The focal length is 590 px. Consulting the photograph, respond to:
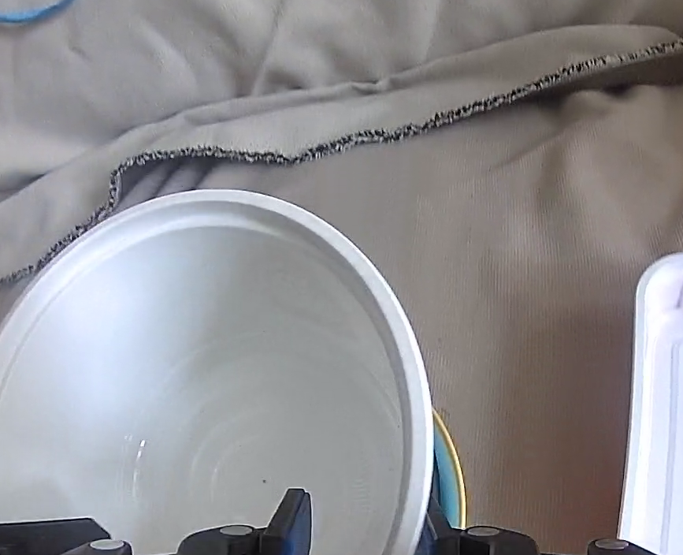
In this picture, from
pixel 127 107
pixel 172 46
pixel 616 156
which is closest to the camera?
pixel 616 156

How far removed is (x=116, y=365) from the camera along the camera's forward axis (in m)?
0.162

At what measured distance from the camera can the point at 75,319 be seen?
0.157m

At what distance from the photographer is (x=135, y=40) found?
1.552 ft

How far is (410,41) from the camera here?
0.467 meters

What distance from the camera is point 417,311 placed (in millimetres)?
316

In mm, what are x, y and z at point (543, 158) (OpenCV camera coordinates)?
(126, -78, 353)

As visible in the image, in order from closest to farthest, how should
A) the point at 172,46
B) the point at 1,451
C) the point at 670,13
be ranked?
the point at 1,451 → the point at 670,13 → the point at 172,46

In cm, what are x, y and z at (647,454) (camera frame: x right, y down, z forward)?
(13.5, 7.3, 22.4)

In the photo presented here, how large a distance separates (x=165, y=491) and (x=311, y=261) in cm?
8.3

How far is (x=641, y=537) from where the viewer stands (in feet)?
0.665

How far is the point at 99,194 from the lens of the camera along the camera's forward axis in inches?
20.25

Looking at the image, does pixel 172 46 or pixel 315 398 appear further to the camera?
pixel 172 46

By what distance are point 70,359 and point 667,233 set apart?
11.68 inches

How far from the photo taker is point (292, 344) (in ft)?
0.497

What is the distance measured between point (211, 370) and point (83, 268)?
47 mm

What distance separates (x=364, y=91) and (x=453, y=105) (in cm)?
9.5

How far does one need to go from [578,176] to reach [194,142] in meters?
0.288

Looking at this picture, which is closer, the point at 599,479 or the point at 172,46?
the point at 599,479

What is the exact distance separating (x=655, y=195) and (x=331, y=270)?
0.859ft

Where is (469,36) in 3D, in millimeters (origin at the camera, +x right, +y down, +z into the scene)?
(105, -205, 458)

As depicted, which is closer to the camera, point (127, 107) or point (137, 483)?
point (137, 483)

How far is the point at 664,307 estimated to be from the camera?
25.3 centimetres
